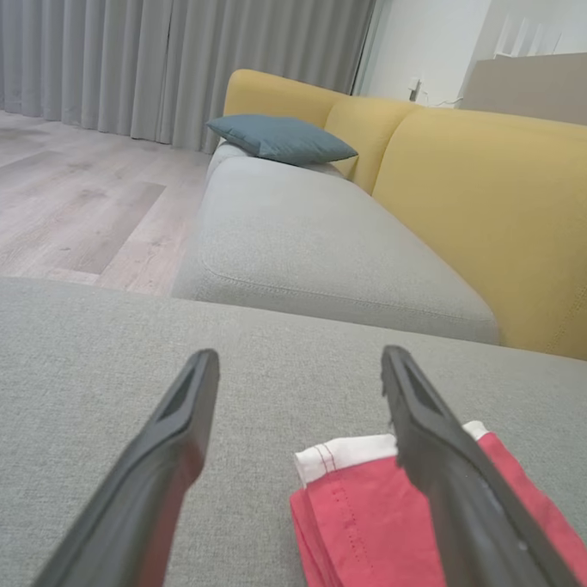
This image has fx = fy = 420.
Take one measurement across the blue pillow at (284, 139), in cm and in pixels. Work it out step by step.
Real size ≈ 63.5 cm
Endpoints: (209, 127), (357, 152)
Size in pixels = sqrt((357 - 209)^2 + (152 - 127)^2) = 150 px
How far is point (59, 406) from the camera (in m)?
0.274
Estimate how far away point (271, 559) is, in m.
0.215
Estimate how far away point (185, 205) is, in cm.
202.3
